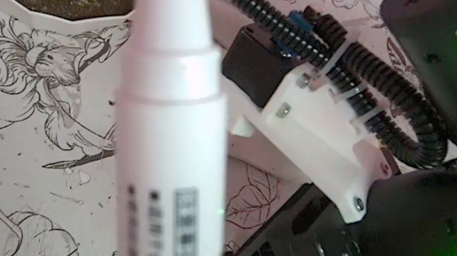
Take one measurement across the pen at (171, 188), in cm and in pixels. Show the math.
Physical size ≈ 1.3 cm
Opposite edges: (117, 188), (224, 188)
Apparent size = 224 - 117 = 107 px
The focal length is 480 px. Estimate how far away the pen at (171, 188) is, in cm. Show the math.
Distance from the camera = focal length * physical size / apparent size = 480 * 1.3 / 107 = 5.8 cm
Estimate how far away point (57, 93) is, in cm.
29.0
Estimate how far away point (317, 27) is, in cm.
20.7
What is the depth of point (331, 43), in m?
0.204
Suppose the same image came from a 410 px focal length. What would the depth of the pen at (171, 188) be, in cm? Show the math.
Distance from the camera = focal length * physical size / apparent size = 410 * 1.3 / 107 = 5.0 cm
